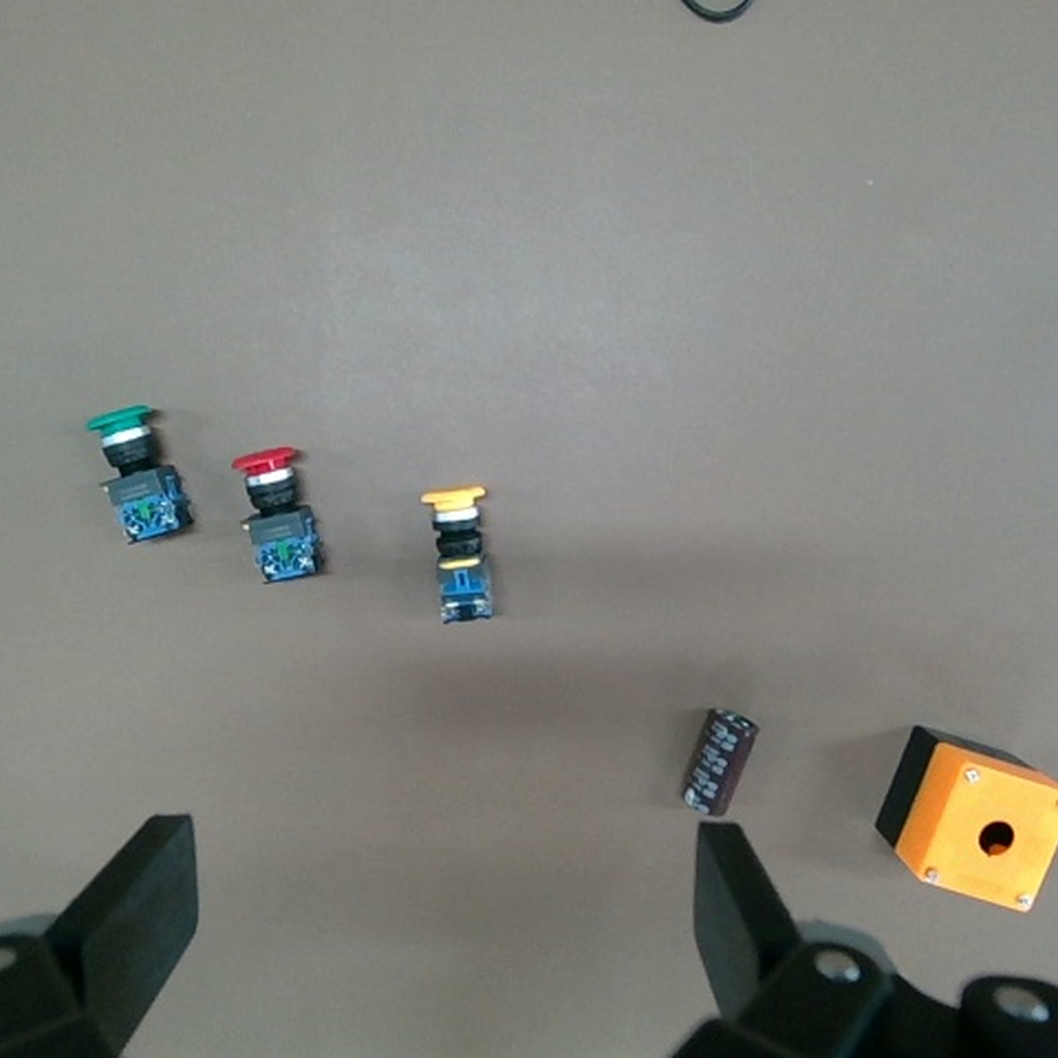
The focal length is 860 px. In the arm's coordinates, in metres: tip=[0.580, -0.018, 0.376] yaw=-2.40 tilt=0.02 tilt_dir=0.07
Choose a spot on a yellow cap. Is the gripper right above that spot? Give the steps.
Yellow cap: at (463, 497)
Where the gripper would land: (497, 565)
Gap right in the image ~ -0.019 m
Gap up in the image ~ 0.046 m
Image right, in the arm's axes = (cos(yaw), sin(yaw)) = (cos(-2.40), sin(-2.40)) = (-0.737, -0.675)
Image up, in the arm's axes = (-sin(yaw), cos(yaw)) = (0.675, -0.737)
Move = gap right * image right + gap up * image up = -0.019 * (-0.737, -0.675) + 0.046 * (0.675, -0.737) = (0.045, -0.021) m
New position = tip + move = (0.580, -0.018) + (0.045, -0.021) = (0.625, -0.039) m
Distance to move = sqrt(0.045**2 + (-0.021)**2) = 0.050 m
Lined up (within 0.02 m)? 0.050 >= 0.02, so no
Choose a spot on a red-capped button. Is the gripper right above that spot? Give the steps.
Red-capped button: at (252, 463)
Where the gripper would land: (497, 565)
Gap right in the image ~ -0.143 m
Gap up in the image ~ 0.066 m
Image right, in the arm's axes = (cos(yaw), sin(yaw)) = (cos(-2.40), sin(-2.40)) = (-0.737, -0.675)
Image up, in the arm's axes = (-sin(yaw), cos(yaw)) = (0.675, -0.737)
Move = gap right * image right + gap up * image up = -0.143 * (-0.737, -0.675) + 0.066 * (0.675, -0.737) = (0.150, 0.048) m
New position = tip + move = (0.580, -0.018) + (0.150, 0.048) = (0.730, 0.030) m
Distance to move = sqrt(0.150**2 + 0.048**2) = 0.157 m
Lined up (within 0.02 m)? 0.157 >= 0.02, so no
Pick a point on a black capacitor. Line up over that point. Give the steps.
Black capacitor: at (728, 737)
Where the gripper would land: (497, 565)
Gap right in the image ~ 0.143 m
Gap up in the image ~ -0.106 m
Image right, in the arm's axes = (cos(yaw), sin(yaw)) = (cos(-2.40), sin(-2.40)) = (-0.737, -0.675)
Image up, in the arm's axes = (-sin(yaw), cos(yaw)) = (0.675, -0.737)
Move = gap right * image right + gap up * image up = 0.143 * (-0.737, -0.675) + (-0.106) * (0.675, -0.737) = (-0.177, -0.018) m
New position = tip + move = (0.580, -0.018) + (-0.177, -0.018) = (0.403, -0.036) m
Distance to move = sqrt((-0.177)**2 + (-0.018)**2) = 0.178 m
Lined up before moving (within 0.02 m)? 0.178 >= 0.02, so no
